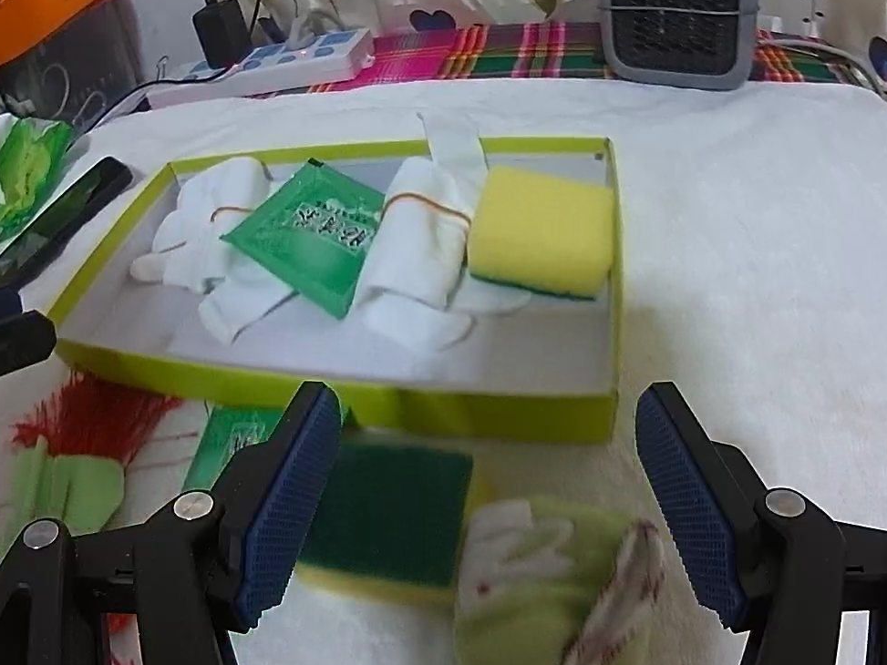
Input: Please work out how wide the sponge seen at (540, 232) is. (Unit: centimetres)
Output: Maybe 6.0 centimetres.
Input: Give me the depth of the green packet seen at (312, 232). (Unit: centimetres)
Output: I'd say 26.8 centimetres.
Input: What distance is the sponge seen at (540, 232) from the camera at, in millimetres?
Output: It's 235 millimetres away.
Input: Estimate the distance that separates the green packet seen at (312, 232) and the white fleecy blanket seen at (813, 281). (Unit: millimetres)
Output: Straight line: 243 millimetres.
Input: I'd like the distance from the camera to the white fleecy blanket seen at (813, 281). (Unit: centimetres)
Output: Estimated at 23.0 centimetres.
